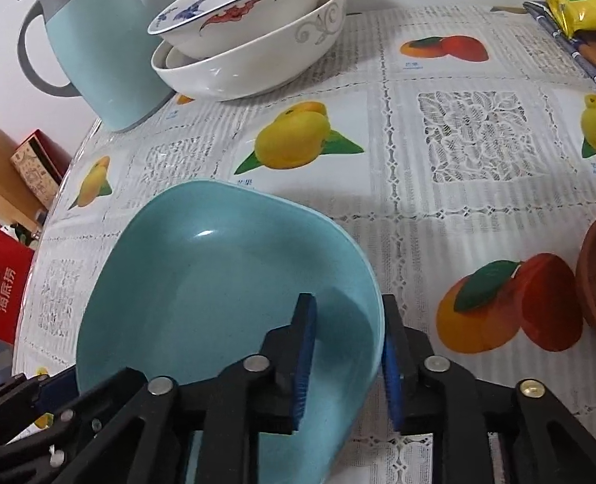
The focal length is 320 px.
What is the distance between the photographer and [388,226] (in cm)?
16.9

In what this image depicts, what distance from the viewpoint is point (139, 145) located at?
11.79 inches

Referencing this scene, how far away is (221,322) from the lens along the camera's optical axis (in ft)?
0.514

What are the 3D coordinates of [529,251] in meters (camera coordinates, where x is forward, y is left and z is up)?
(0.135, -0.121, -0.007)

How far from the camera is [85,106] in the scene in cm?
46.8

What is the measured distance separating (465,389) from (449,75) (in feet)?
0.781

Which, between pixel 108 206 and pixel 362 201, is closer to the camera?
pixel 362 201

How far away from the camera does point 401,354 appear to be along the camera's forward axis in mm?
83

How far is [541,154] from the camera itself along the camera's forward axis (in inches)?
6.09

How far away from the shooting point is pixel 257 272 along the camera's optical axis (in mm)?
158

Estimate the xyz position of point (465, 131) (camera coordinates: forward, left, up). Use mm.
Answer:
(180, -110, 73)

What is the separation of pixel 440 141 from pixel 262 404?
0.185 metres

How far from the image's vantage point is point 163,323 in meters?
0.166

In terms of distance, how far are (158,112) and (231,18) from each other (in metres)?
0.181

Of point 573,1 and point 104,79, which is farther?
point 104,79

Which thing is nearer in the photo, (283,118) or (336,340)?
(336,340)

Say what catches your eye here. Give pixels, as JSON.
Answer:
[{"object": "jug", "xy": [93, 32]}]

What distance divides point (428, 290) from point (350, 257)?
0.055m
